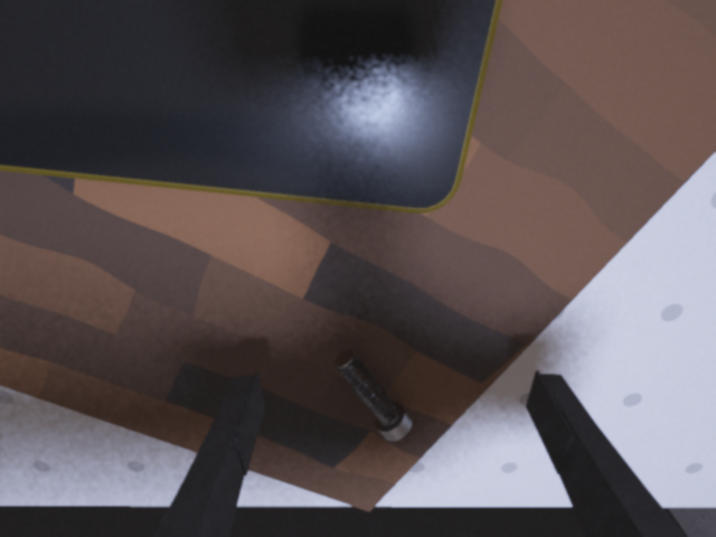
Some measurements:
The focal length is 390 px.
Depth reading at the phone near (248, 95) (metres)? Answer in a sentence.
The camera's distance to the phone near (248, 95) comes out to 0.090 meters.
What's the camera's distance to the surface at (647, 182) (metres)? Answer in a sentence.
From the lens, the surface at (647, 182) is about 0.108 meters away.
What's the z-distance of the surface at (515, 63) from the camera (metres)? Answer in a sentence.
The surface at (515, 63) has a depth from the camera of 0.095 meters.
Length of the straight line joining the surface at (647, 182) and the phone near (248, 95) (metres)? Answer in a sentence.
distance from the surface at (647, 182) to the phone near (248, 95) is roughly 0.108 meters
